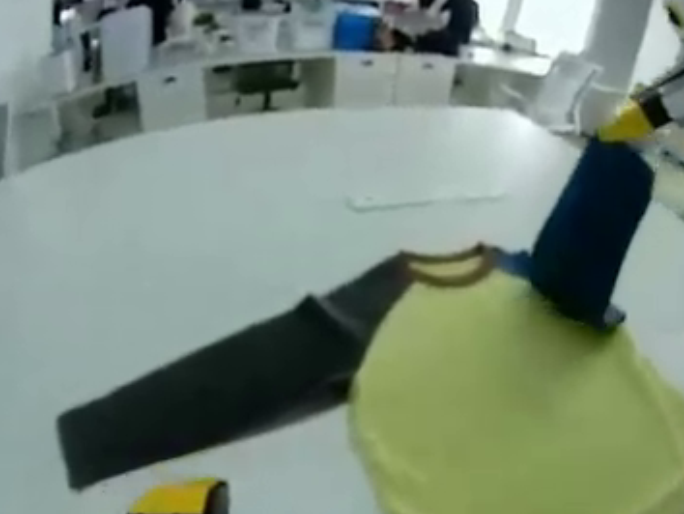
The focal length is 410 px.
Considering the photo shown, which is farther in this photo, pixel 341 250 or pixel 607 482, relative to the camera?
pixel 341 250

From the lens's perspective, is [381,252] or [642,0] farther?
[642,0]

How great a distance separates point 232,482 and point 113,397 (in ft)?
0.54

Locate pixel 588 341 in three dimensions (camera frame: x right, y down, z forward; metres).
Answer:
(0.283, 0.095, 0.407)

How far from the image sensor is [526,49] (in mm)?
4006

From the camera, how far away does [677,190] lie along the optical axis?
9.946 feet

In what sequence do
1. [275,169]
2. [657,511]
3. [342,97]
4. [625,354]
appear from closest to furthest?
[657,511]
[625,354]
[275,169]
[342,97]

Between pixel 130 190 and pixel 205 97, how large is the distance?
1794mm

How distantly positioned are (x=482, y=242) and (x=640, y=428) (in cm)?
33.3

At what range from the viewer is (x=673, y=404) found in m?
0.32

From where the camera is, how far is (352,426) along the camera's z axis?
334 millimetres

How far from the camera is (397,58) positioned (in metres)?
2.35

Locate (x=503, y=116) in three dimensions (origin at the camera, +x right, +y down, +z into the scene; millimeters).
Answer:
(492, -469, 1204)

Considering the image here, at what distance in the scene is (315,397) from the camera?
14.22 inches

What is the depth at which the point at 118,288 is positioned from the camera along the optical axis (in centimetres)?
49.4

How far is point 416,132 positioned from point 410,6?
4.75 m

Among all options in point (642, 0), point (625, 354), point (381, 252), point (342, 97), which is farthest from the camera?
point (642, 0)

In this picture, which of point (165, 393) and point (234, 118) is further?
point (234, 118)

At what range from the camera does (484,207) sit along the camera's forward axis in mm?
671

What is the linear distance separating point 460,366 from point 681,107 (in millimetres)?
317

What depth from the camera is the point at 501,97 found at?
2.30 metres

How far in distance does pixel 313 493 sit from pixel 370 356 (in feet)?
0.49

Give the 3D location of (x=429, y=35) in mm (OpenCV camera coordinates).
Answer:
(506, -1564, 2542)
